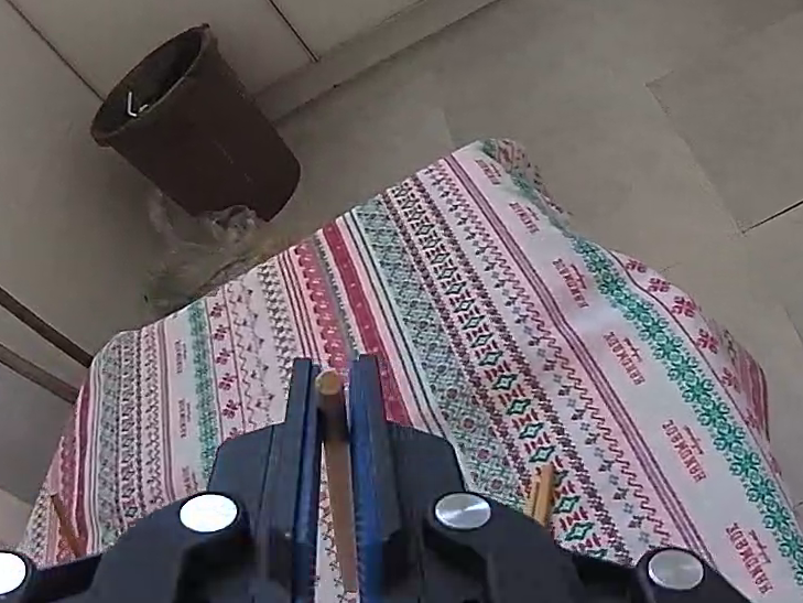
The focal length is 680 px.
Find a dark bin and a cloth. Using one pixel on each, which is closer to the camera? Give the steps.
Dark bin: at (184, 120), depth ≈ 99.2 cm
Cloth: at (527, 344), depth ≈ 39.4 cm
Comparison: 39.4 < 99.2
Closer to the camera: cloth
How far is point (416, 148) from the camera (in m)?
1.055
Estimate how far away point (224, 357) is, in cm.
54.7
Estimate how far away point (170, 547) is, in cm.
7.2
